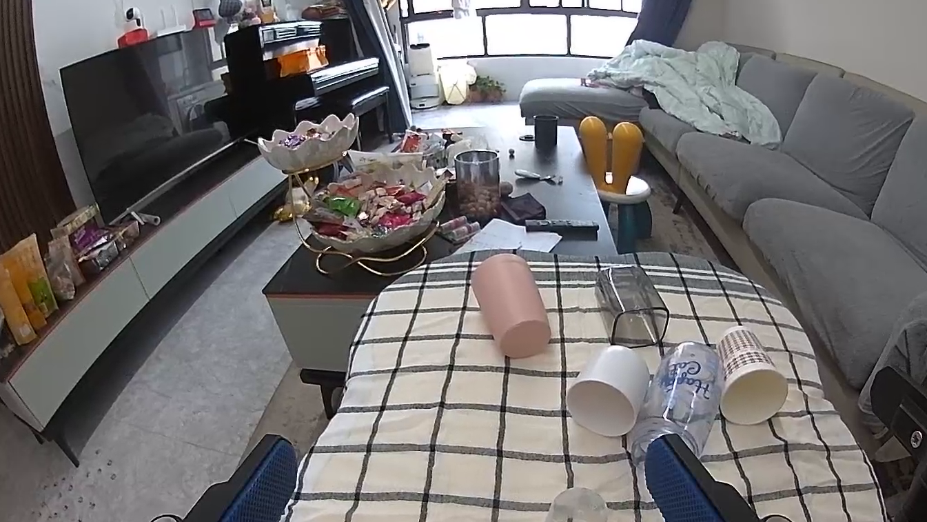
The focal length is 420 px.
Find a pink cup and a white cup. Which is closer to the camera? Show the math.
Pink cup: pixel (504, 283), depth ≈ 46.1 cm
White cup: pixel (607, 392), depth ≈ 34.2 cm
Comparison: 34.2 < 46.1
Closer: white cup
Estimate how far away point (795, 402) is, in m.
0.361
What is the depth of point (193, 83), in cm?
157.6
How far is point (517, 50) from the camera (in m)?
3.928
